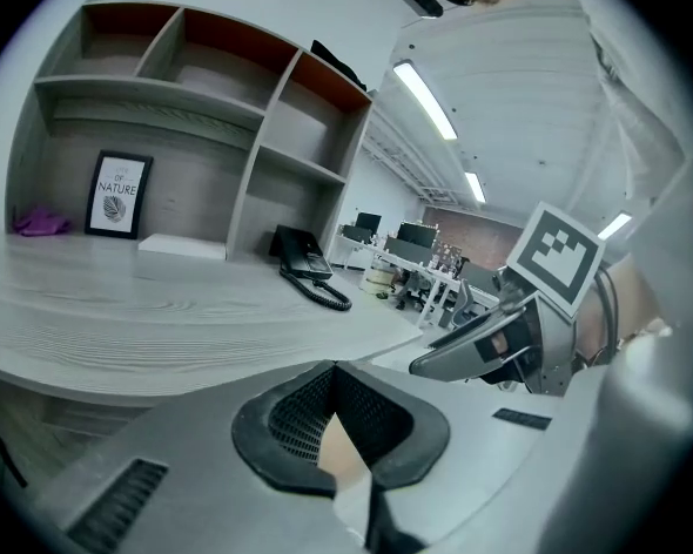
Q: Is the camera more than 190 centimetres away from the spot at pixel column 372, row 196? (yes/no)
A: yes
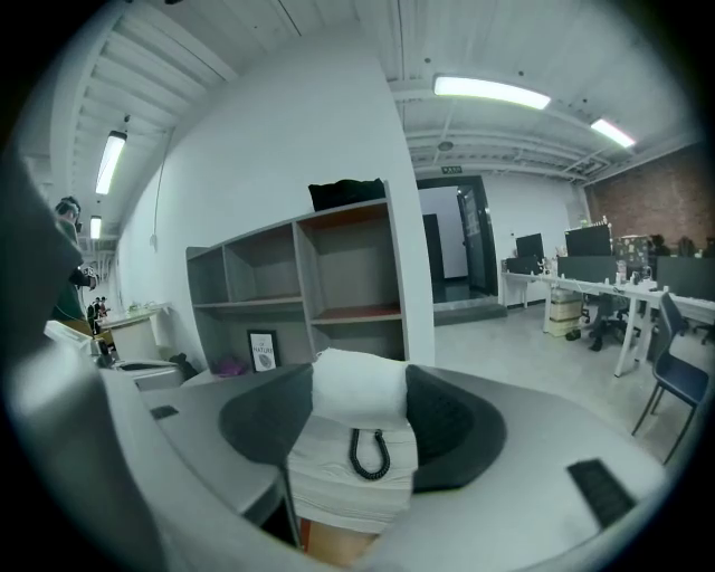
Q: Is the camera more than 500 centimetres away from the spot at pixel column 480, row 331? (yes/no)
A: no
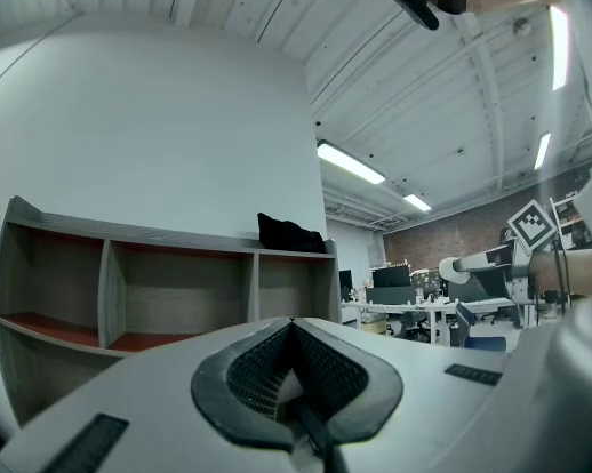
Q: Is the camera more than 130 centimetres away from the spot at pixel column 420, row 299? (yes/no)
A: yes
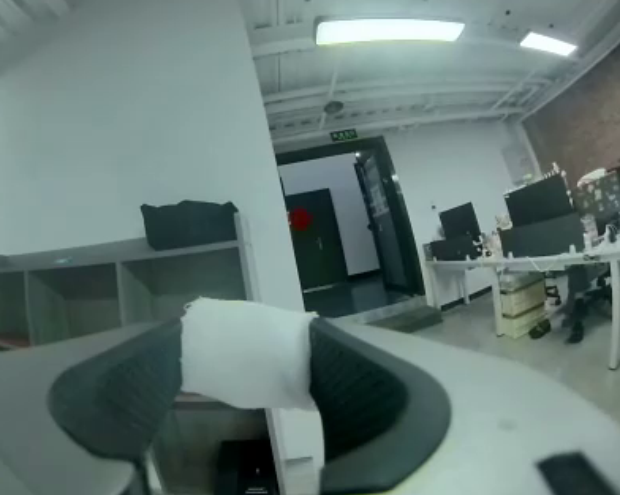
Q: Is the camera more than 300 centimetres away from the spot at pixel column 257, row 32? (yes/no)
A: no
